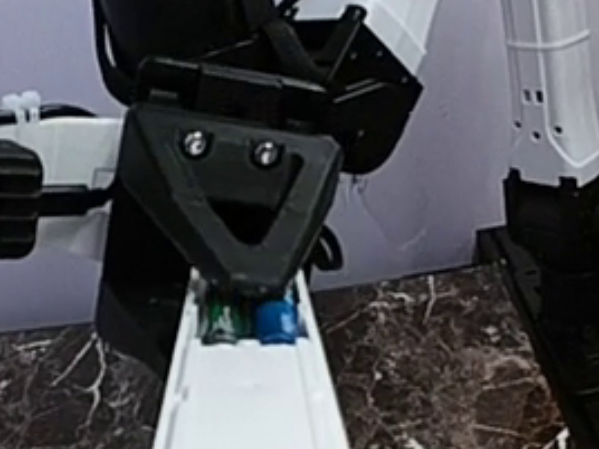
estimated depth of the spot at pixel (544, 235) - 55.3 centimetres
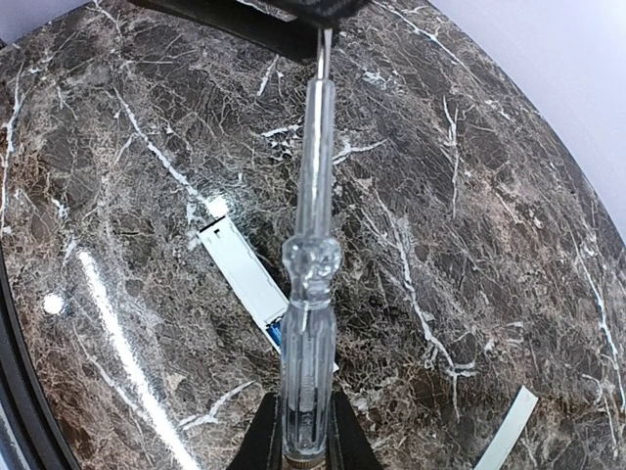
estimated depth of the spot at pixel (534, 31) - 35.7 centimetres
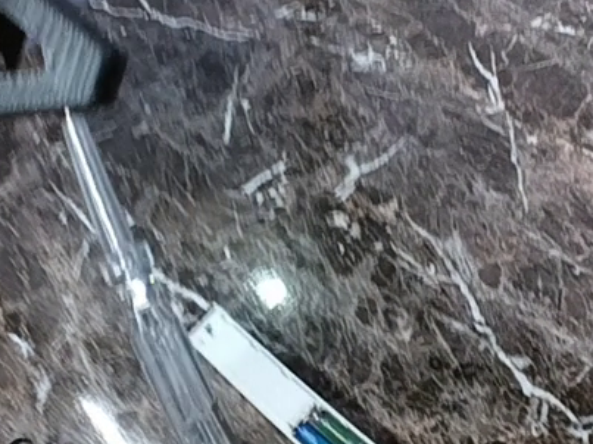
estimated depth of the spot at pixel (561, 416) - 25.8 centimetres
